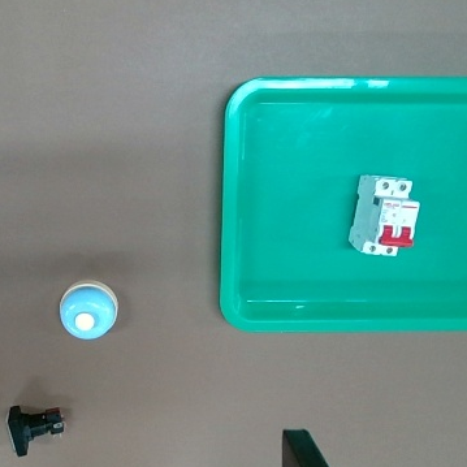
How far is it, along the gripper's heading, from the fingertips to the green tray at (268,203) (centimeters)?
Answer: approx. 38.5 cm
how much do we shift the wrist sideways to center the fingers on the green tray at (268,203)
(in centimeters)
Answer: right by 12.3 cm
